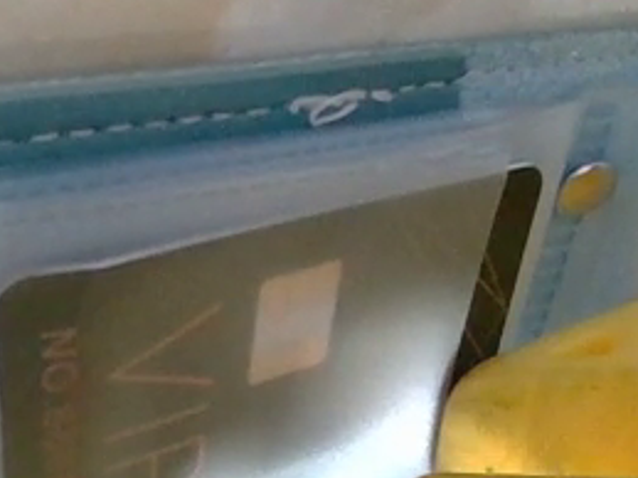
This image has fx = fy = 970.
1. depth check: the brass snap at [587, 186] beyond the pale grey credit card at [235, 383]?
Yes
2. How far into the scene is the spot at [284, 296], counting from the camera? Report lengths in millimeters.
It's 84mm away.
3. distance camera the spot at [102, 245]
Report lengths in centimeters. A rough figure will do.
Roughly 7cm from the viewpoint.
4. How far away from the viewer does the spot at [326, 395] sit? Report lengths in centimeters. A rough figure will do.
Somewhere near 9cm.
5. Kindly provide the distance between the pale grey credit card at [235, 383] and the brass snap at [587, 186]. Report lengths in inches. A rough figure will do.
About 2in apart.
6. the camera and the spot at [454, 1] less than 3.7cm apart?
No
